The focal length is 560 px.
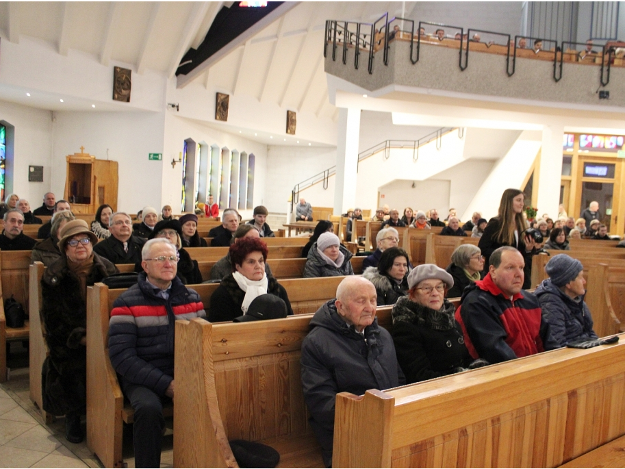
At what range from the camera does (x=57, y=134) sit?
1525 cm

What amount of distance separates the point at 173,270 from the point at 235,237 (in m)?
1.24

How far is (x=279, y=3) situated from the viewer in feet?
43.7

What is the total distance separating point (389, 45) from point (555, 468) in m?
10.3

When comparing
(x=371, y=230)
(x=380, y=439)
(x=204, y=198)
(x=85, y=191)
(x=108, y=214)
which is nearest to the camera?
(x=380, y=439)

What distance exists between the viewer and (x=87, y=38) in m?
12.9

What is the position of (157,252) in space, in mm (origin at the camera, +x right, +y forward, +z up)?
(-753, 2721, -90)

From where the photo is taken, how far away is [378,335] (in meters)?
2.30

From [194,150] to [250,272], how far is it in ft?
49.9

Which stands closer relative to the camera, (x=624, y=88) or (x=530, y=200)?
(x=624, y=88)

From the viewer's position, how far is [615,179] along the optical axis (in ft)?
52.5

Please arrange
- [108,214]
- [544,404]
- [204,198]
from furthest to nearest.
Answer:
[204,198] → [108,214] → [544,404]

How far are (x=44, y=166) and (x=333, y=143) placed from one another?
1140 centimetres

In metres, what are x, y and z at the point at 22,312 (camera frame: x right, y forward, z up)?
(-2.07, 4.01, -0.56)

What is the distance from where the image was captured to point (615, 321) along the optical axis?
4.56m

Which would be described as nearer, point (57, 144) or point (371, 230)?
point (371, 230)

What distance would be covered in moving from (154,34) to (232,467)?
44.5 ft

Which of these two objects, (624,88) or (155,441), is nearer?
(155,441)

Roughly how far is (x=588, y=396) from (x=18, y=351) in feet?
14.2

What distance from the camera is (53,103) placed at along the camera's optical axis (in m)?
14.1

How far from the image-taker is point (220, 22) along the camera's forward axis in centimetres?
1494

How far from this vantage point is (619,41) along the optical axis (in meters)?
15.6

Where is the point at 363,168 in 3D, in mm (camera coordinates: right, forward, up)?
(1714, 18632, 2216)
